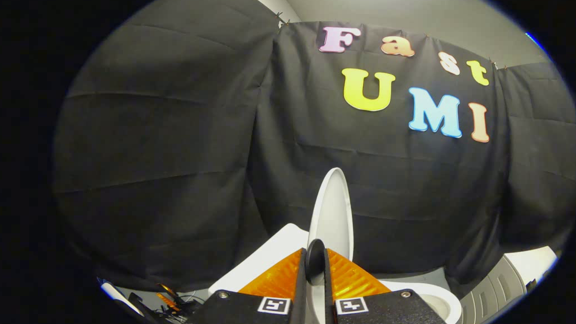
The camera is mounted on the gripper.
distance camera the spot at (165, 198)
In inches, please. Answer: Its depth is about 24.8 inches.
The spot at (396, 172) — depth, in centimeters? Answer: The depth is 89.2 centimeters.
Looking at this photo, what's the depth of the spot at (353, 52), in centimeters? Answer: It's about 101.2 centimeters away.
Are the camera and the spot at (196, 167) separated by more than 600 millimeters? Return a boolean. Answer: true
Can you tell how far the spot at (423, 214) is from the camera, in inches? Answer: That's 32.6 inches.
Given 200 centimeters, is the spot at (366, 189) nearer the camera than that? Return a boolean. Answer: true
